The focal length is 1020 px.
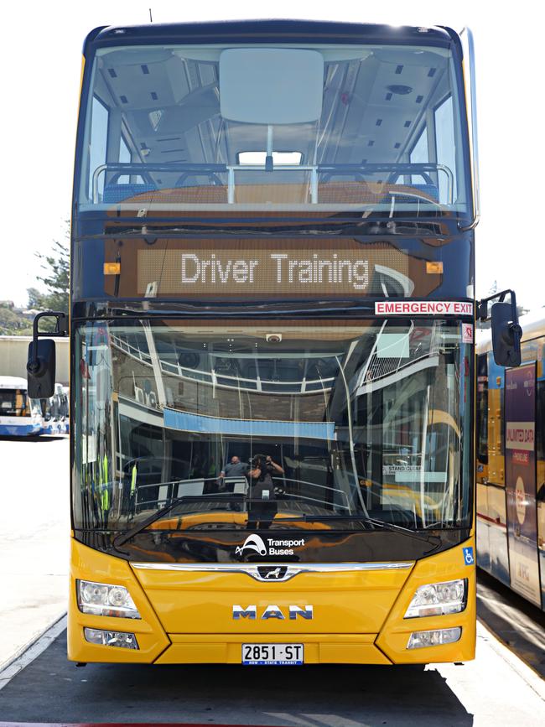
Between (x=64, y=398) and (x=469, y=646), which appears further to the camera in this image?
(x=64, y=398)

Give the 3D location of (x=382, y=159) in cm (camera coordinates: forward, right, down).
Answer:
(725, 79, -145)

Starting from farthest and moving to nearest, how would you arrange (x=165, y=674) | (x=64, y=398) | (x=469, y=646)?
1. (x=64, y=398)
2. (x=165, y=674)
3. (x=469, y=646)

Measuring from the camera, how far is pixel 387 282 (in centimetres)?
664

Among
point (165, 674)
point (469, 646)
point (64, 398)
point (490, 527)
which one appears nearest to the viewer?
point (469, 646)

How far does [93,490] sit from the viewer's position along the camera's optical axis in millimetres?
6516

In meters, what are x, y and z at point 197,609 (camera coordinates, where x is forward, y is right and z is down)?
(6.42, -0.47, 1.55)

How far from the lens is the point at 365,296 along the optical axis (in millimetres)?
6613

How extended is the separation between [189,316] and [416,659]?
8.57 feet

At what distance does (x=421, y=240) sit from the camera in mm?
6641

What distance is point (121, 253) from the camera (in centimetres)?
665

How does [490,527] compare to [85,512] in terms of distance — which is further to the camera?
[490,527]

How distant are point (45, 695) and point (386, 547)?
270cm

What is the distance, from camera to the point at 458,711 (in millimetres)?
6805

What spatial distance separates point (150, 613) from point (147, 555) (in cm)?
36

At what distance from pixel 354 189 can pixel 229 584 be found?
2695mm

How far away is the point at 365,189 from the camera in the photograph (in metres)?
6.78

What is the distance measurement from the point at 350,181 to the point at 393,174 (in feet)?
1.06

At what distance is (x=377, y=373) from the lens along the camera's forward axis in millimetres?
6543

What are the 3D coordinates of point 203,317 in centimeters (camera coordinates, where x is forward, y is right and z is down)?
(661, -45, -30)

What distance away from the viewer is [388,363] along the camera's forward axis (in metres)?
6.56

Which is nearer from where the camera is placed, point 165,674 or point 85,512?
point 85,512

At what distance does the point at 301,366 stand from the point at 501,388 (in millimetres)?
4814
